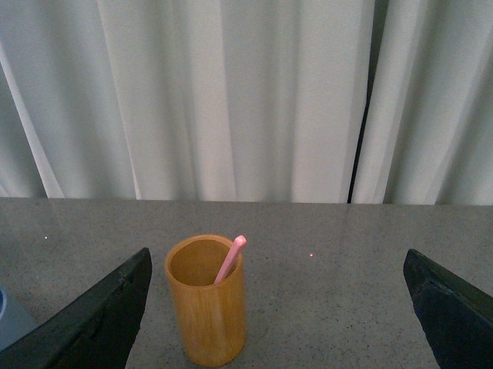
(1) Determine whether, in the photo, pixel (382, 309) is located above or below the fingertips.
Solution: below
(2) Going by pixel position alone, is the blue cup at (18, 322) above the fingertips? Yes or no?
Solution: no
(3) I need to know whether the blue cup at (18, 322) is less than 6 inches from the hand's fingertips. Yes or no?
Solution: no
